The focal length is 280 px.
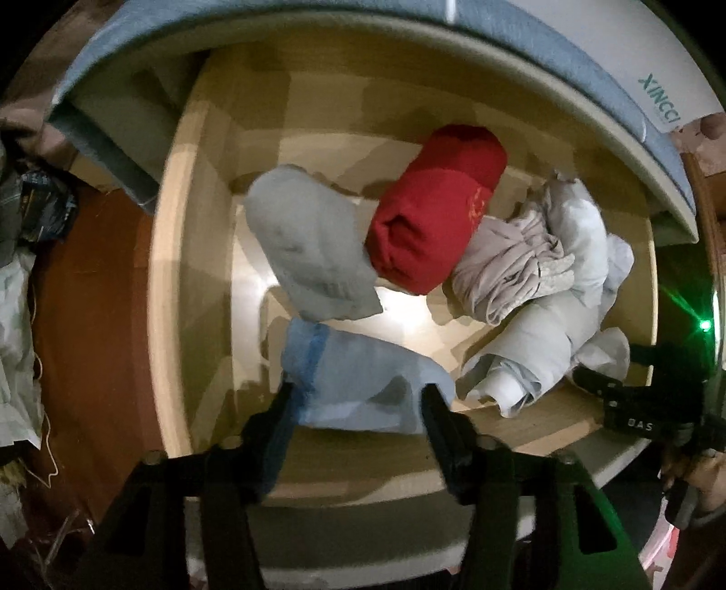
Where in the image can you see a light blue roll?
[363,377]

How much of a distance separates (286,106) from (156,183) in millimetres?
114

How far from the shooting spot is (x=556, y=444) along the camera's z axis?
13.6cm

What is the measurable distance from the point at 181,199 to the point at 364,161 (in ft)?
0.435

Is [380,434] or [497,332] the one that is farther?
[497,332]

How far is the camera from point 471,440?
7.5cm

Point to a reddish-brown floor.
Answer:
(90, 317)

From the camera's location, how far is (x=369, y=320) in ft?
0.611

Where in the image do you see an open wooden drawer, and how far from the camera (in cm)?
(167,272), 9.5 cm

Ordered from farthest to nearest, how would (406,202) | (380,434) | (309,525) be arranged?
(380,434) > (406,202) > (309,525)

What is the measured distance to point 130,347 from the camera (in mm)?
425

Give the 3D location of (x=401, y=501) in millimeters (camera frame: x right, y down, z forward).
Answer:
(22, 97, 117)

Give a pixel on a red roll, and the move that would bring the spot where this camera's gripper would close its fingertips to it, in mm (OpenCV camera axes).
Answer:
[431, 209], offset (38, -88, 5)

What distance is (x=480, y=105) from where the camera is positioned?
200 millimetres

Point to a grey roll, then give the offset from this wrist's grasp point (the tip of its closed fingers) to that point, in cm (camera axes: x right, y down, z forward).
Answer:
(312, 244), offset (-1.9, -6.3, -1.6)

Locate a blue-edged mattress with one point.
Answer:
[317, 22]

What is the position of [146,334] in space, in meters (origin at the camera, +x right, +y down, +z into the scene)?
(-0.418, 0.045, 0.433)

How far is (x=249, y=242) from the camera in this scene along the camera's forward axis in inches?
6.68

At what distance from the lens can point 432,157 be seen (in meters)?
0.146

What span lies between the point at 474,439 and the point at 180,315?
12.2cm

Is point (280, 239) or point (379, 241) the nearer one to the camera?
point (280, 239)

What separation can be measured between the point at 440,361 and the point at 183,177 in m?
0.196

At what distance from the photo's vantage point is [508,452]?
0.216ft
